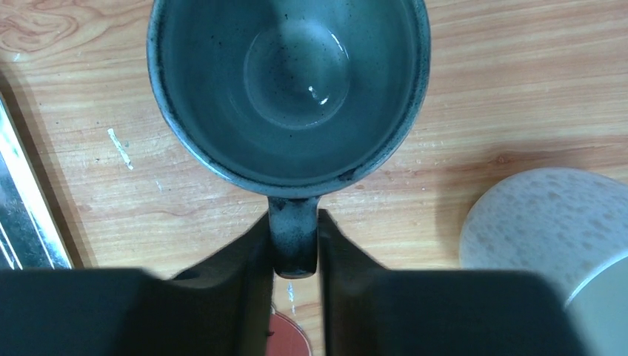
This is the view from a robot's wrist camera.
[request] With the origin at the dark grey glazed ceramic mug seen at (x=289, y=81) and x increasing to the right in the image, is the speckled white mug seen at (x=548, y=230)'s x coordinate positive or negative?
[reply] Positive
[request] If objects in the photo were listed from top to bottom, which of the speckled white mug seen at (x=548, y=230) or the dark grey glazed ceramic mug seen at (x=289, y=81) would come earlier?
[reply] The dark grey glazed ceramic mug
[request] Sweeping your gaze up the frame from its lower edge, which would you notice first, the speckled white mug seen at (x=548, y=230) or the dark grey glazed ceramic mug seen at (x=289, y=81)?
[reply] The speckled white mug
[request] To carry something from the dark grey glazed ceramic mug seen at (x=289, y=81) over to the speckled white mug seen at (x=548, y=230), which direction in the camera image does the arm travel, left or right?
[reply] Right
